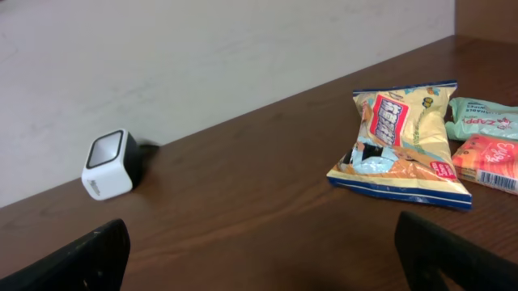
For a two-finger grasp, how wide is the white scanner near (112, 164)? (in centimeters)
10.7 cm
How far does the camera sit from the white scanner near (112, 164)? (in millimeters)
461 mm
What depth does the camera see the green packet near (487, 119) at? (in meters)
0.297 m
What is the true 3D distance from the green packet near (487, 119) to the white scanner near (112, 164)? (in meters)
0.548 m
